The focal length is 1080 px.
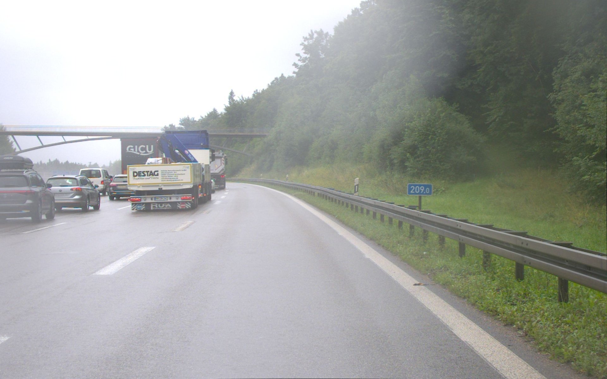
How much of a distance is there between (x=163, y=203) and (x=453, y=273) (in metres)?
28.5

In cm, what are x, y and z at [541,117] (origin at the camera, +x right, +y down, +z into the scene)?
(1304, -369, 5889)

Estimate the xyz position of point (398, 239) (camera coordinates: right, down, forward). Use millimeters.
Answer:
(2072, 1148, 23057)

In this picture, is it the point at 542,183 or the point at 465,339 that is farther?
the point at 542,183

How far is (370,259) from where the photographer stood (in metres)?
18.8

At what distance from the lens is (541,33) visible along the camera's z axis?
59868 mm

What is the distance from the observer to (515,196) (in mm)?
47046

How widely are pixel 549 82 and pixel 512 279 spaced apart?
47.2 m

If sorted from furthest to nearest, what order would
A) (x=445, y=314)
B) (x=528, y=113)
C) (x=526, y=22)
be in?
1. (x=528, y=113)
2. (x=526, y=22)
3. (x=445, y=314)

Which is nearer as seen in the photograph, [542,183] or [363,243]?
[363,243]

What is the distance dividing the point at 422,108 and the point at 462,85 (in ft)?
47.3

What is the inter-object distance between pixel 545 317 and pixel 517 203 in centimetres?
3499

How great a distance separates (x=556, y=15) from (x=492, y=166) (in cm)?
1038

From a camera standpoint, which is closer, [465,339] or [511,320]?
[465,339]

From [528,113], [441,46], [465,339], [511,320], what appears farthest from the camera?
[441,46]

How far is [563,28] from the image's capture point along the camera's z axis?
52834 millimetres

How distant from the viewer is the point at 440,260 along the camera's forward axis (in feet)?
57.3

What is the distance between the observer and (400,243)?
21794 mm

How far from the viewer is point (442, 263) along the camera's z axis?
16185 millimetres

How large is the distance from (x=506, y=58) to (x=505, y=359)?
53.6 meters

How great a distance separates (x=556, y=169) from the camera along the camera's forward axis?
55.2m

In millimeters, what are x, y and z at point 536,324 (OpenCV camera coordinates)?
(2162, 1269, 9950)

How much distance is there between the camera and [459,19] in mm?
73469
